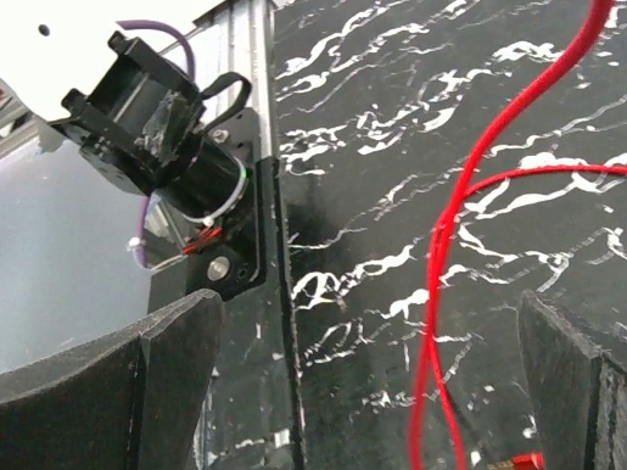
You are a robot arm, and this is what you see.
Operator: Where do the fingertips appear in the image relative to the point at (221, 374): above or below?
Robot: above
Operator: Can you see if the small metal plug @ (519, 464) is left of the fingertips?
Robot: no
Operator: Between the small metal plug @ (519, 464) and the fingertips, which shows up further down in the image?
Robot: the small metal plug @ (519, 464)
